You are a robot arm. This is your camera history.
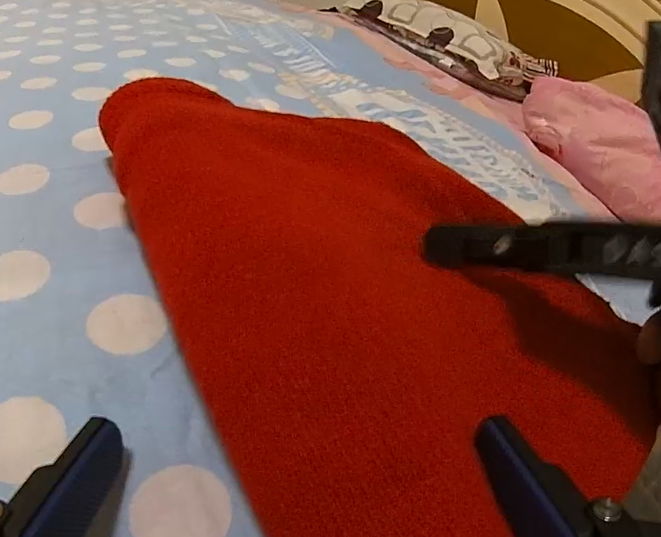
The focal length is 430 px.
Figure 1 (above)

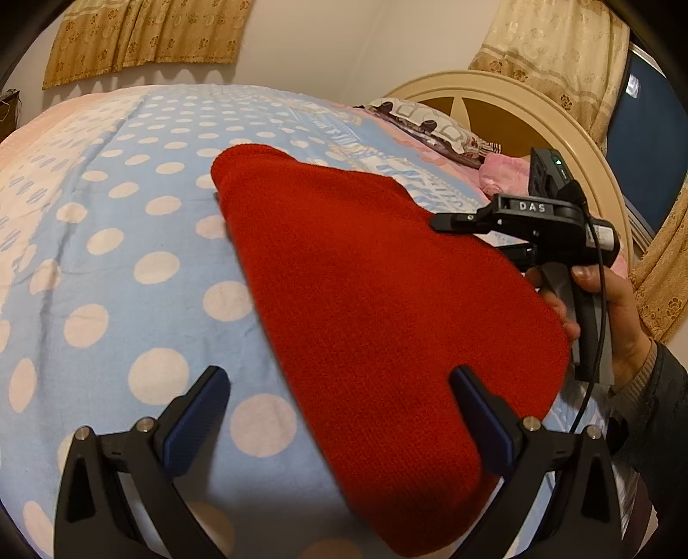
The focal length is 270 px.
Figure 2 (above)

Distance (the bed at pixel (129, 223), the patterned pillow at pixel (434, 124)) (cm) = 105.3
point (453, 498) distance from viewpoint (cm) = 7.2
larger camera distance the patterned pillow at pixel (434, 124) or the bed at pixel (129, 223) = patterned pillow
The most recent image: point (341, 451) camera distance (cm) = 9.2
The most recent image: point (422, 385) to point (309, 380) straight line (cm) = 4.9
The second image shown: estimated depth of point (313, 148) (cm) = 35.8
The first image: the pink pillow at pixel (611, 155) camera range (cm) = 54.7
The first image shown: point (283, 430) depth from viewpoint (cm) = 10.7
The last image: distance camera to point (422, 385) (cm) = 10.4
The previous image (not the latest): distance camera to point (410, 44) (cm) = 97.9
